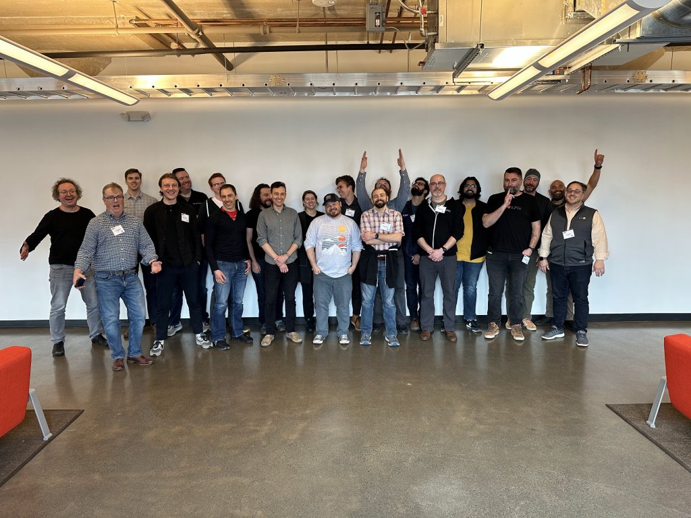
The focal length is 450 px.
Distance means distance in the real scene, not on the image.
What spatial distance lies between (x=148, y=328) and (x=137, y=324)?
4.64ft

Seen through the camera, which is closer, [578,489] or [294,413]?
[578,489]

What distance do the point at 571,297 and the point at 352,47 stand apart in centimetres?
380

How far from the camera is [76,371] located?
434cm

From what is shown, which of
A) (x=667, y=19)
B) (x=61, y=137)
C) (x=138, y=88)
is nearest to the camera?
(x=667, y=19)

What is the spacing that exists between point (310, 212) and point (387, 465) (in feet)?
10.5

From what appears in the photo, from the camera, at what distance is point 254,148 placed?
225 inches

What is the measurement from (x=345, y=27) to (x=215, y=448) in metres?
4.43

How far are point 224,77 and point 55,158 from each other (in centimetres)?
267

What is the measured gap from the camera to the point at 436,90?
5082 mm

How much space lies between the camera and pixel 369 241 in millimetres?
4773

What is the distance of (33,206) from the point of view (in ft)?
18.8

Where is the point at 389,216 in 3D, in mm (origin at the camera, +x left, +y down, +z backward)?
(-459, -445, -4754)

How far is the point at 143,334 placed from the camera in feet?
18.2

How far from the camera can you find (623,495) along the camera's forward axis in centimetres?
246

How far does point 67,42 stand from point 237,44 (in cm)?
191

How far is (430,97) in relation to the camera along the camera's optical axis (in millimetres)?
5664

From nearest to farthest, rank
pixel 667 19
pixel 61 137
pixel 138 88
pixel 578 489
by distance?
pixel 578 489 < pixel 667 19 < pixel 138 88 < pixel 61 137

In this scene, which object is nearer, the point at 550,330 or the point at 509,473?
the point at 509,473

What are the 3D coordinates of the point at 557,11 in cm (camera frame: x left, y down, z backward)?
(-166, -193, -352)

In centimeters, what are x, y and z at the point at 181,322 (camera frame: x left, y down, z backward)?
(211, 82, -580)

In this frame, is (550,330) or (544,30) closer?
(544,30)

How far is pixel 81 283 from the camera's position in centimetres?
403
